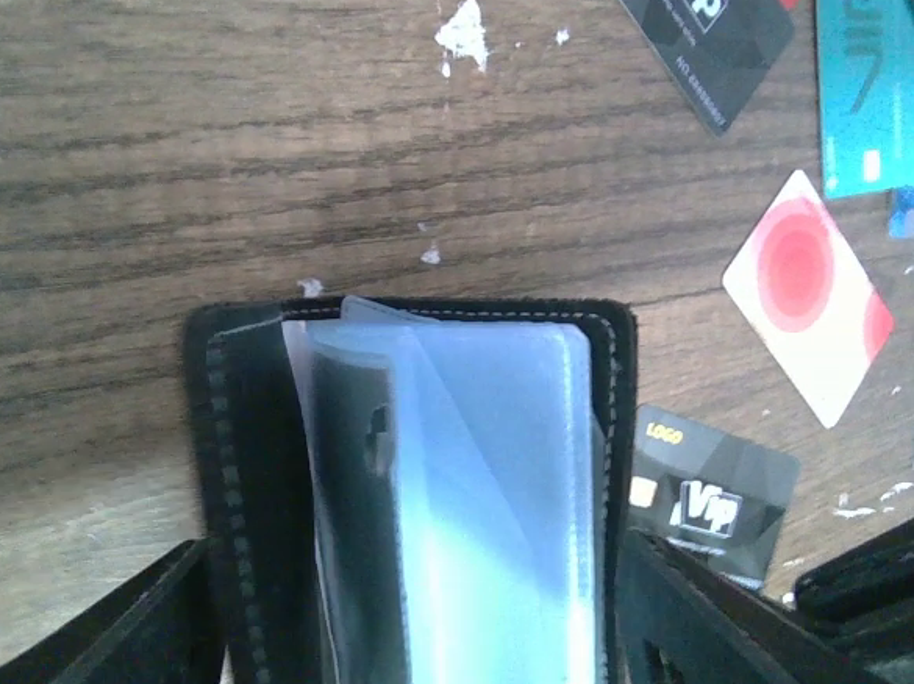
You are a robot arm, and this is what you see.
Input: Counting pixel rows from the top of the image, which of the red circle @ (x=797, y=252) or the black card @ (x=717, y=25) has the higher row index?
Output: the red circle
Input: Which vertical edge of the frame is the closest one to the red VIP card @ (x=797, y=283), right or left?
Output: right
Input: Starting a slow upward pan at the bottom of the picture, which would a viewer see before the other: the red VIP card @ (x=797, y=283) or the black card @ (x=717, y=25)?
Output: the red VIP card
